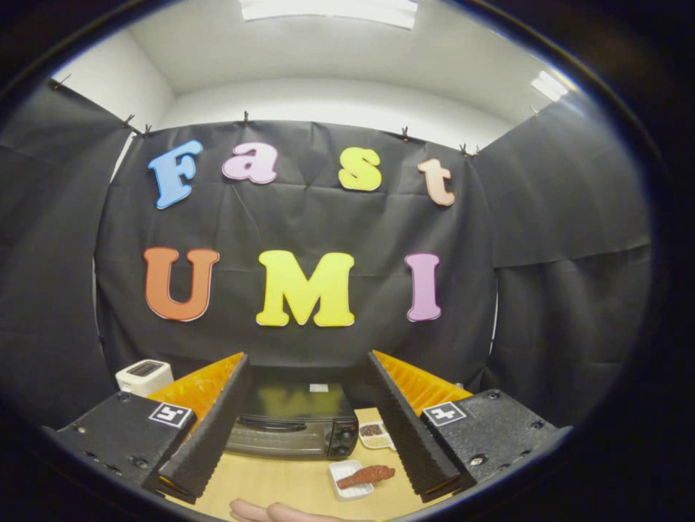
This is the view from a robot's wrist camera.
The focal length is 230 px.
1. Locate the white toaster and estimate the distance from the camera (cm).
(x=145, y=376), 40.8 cm
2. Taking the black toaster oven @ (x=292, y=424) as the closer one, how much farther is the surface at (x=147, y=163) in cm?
33.0 cm
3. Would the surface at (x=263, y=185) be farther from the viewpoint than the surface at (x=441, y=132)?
no
